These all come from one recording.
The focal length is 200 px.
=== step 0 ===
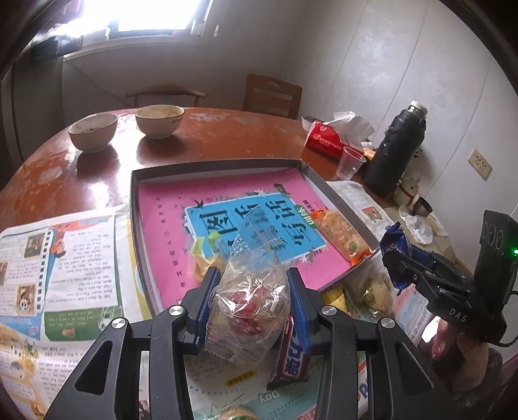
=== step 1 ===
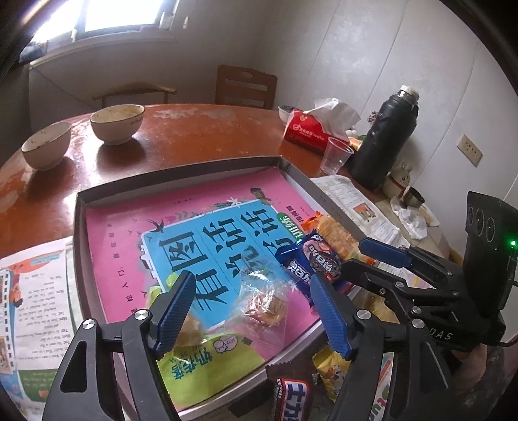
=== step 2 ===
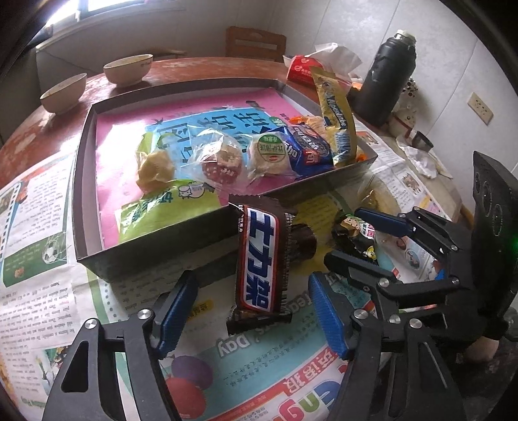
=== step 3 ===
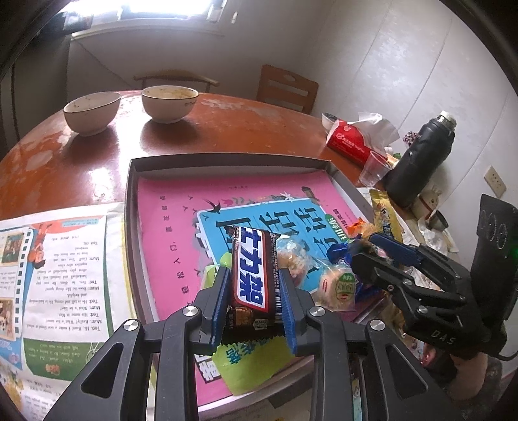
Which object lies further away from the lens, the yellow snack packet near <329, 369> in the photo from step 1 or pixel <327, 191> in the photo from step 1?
pixel <327, 191> in the photo from step 1
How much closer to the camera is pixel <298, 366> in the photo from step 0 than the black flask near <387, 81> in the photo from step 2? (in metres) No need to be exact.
0.17 m
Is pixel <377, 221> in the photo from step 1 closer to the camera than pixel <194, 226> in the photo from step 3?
no
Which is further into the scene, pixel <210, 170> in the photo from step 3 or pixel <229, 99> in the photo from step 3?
pixel <229, 99> in the photo from step 3
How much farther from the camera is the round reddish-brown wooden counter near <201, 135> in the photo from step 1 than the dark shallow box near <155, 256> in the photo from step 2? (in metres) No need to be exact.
0.28 m
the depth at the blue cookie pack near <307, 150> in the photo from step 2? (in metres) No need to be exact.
0.18 m
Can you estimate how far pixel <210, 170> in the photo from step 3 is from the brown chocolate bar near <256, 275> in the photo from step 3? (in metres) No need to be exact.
0.16 m
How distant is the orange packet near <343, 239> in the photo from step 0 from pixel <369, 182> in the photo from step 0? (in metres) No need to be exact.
0.34 m
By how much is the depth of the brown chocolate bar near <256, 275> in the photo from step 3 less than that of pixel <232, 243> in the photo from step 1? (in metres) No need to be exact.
0.10 m
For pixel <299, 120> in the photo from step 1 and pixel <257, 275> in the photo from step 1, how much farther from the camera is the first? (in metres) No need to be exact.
0.31 m
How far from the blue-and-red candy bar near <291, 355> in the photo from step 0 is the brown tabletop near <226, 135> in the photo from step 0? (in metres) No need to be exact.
0.48 m
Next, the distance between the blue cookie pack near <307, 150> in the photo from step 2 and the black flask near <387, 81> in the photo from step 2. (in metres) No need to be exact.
0.40 m
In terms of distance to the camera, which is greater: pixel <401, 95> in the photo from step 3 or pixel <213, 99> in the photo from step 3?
pixel <401, 95> in the photo from step 3
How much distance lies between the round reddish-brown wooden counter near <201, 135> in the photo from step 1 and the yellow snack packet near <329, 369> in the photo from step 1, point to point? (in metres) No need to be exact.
0.44 m
